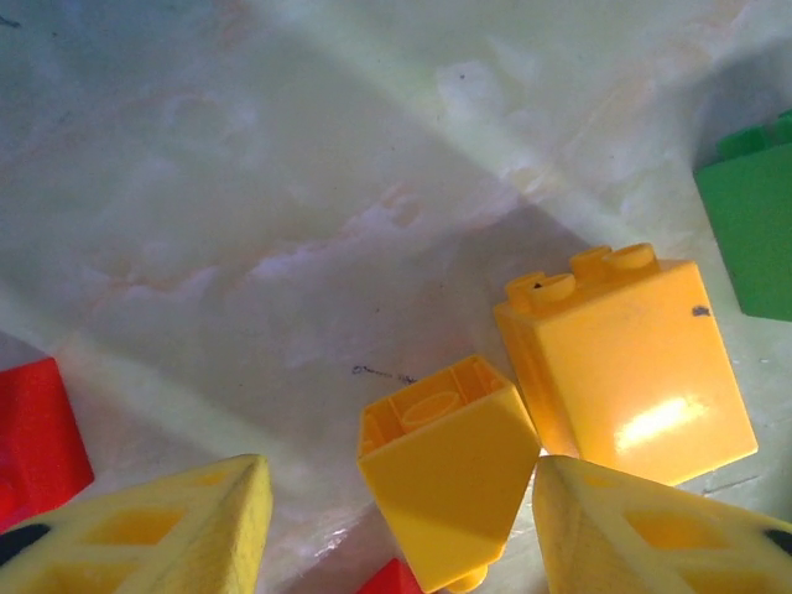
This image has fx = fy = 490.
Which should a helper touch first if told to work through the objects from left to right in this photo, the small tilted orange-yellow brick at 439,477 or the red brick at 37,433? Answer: the red brick
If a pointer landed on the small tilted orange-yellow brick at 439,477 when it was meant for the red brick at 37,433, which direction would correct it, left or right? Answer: left
